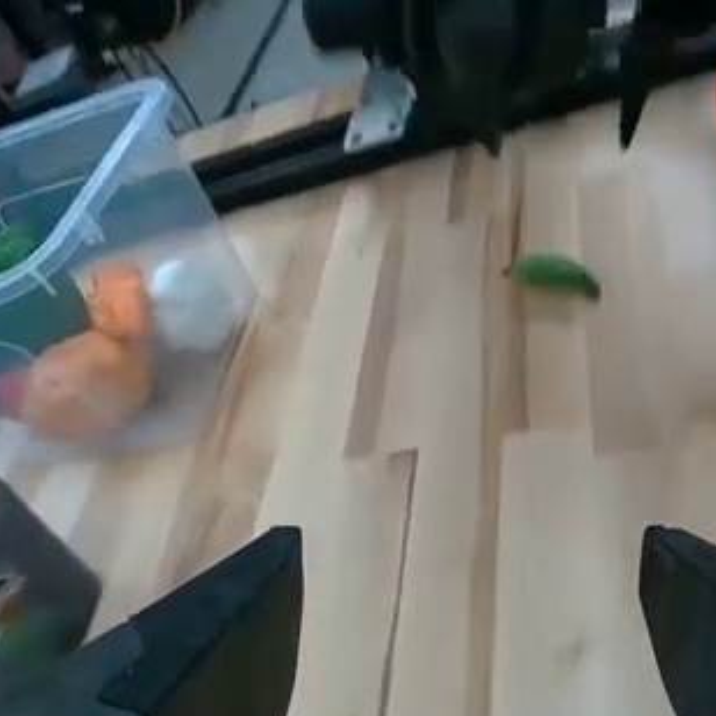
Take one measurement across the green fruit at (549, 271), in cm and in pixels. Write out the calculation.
Actual span ~ 4.7 cm
Edge pixels: (515, 265), (595, 281)
Span in the image = sqrt((595 - 515)**2 + (281 - 265)**2) = 82 px
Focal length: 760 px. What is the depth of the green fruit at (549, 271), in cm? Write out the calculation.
Depth = focal length * actual span / span in the image = 760 * 4.7 / 82 = 43.6 cm
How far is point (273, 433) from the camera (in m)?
0.434
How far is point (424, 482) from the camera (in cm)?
37.0
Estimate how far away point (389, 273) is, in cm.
49.0
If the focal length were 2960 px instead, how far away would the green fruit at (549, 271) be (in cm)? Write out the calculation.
Depth = focal length * actual span / span in the image = 2960 * 4.7 / 82 = 169.7 cm
